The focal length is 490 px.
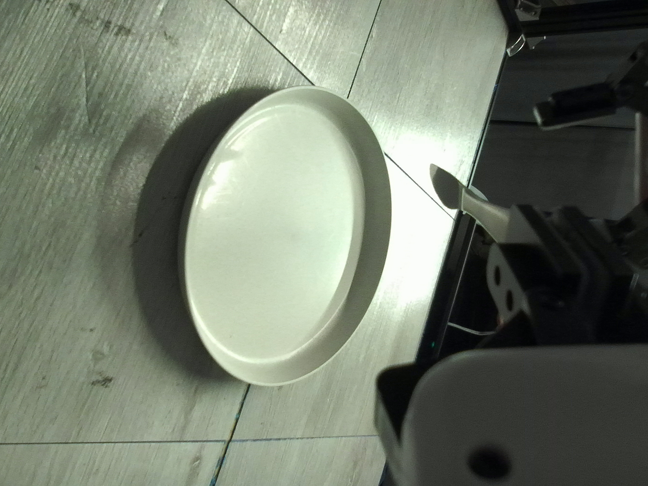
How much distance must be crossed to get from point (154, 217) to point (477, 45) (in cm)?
54.4

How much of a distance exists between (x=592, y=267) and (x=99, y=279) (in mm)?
287

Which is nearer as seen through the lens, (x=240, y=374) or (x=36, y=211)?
(x=36, y=211)

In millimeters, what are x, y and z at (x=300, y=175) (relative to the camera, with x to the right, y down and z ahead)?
(-21, -61, 437)

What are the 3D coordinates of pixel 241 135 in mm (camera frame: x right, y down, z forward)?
(-63, -82, 376)

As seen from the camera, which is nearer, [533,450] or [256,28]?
[533,450]

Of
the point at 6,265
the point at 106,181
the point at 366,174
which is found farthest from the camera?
the point at 366,174

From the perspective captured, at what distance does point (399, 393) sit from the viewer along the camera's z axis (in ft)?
0.321

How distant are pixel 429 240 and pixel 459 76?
22.5 centimetres

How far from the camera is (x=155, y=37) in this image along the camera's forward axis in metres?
0.319

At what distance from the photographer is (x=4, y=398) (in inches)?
11.17

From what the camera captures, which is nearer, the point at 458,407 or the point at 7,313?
the point at 458,407

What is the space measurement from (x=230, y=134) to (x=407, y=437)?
1.070 feet

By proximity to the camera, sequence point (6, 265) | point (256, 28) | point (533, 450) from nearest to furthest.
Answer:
point (533, 450) → point (6, 265) → point (256, 28)

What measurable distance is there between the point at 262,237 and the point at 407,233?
0.247 m

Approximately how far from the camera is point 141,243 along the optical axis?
33.3 cm

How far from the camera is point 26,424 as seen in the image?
0.295 m

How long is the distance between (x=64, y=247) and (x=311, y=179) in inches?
8.55

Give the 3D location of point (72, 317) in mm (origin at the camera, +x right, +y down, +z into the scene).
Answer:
(-154, 46, 306)

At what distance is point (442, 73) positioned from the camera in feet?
2.012

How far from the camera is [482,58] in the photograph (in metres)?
0.696

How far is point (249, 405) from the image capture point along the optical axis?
43.4 centimetres

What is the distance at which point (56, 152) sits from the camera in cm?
28.5
